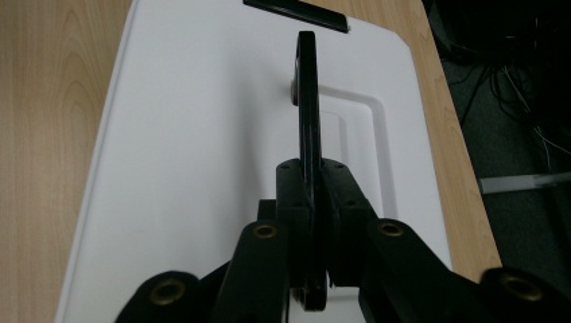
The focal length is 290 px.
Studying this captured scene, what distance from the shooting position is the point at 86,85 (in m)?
0.28

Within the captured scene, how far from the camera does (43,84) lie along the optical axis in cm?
26.6

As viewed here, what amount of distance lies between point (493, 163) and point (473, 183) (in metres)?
1.17

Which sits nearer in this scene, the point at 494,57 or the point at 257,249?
the point at 257,249

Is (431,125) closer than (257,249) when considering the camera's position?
No

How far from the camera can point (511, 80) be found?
1480 mm

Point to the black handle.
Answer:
[307,88]

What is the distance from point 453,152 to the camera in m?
0.40

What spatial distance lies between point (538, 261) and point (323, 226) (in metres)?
1.66

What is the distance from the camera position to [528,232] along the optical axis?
1296 millimetres

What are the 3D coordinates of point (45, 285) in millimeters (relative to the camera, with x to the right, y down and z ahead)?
(-192, 100, 233)

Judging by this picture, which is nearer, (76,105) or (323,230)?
(323,230)

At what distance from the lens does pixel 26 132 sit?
25.4 cm

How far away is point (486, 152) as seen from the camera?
1.34 m

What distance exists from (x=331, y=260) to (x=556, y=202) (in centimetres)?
185.0

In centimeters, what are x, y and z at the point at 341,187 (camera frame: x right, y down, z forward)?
(1.7, 0.8, 8.7)

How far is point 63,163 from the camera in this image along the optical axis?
0.842 feet

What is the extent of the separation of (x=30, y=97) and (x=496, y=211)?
1.55 m
